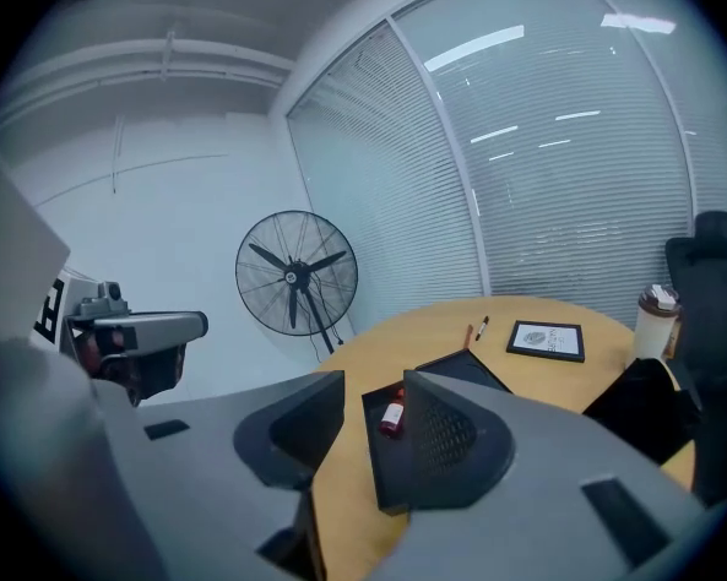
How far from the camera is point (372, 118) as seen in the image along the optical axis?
2.548ft

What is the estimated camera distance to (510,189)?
56.0 centimetres

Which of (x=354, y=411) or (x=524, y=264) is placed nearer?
(x=354, y=411)

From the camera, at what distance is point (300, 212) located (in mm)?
982

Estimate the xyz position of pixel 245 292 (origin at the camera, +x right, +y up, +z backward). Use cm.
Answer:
(-72.8, -1.7, -104.8)

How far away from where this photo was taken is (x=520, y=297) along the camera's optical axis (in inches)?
24.35

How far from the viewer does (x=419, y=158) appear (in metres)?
0.743

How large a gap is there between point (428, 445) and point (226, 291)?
1373 millimetres

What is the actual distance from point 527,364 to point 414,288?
29.62 inches

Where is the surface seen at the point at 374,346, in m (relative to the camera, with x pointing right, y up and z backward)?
(0.040, -0.210, -0.680)

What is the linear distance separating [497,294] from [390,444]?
0.803m

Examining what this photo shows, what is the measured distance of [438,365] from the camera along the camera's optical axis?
1.244ft

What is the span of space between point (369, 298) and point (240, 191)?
4.056 feet

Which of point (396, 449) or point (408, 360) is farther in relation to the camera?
point (408, 360)

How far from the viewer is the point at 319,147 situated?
1.067m

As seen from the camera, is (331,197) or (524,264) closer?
(524,264)

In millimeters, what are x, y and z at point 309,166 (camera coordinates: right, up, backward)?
(-409, 915, -1186)

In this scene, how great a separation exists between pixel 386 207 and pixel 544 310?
87.7cm

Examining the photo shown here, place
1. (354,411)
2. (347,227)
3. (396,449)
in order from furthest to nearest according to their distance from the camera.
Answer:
(347,227)
(354,411)
(396,449)

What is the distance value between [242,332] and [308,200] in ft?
3.538

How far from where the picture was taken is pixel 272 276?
3.467 ft

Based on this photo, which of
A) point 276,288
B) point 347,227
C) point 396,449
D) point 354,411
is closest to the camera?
point 396,449

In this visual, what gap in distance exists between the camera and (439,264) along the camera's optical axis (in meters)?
0.905
